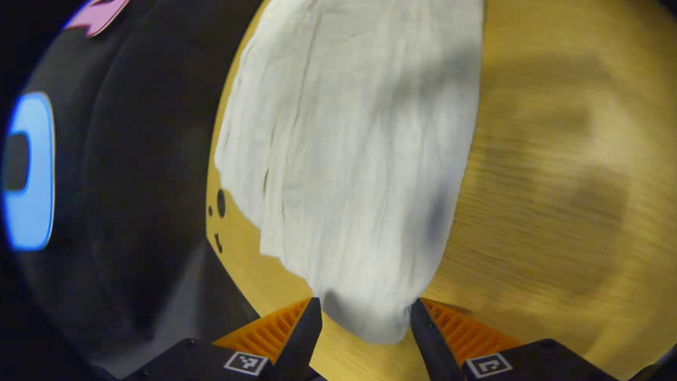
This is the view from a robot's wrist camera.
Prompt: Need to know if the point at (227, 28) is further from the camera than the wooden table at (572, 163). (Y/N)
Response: Y

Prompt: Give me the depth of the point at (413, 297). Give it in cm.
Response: 13.9 centimetres or so.

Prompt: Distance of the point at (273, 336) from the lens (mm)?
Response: Close to 91 millimetres.

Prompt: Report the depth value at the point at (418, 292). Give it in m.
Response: Looks like 0.138 metres.

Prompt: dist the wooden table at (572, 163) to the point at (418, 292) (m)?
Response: approx 0.123 metres

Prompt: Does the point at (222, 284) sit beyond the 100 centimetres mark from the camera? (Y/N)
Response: N

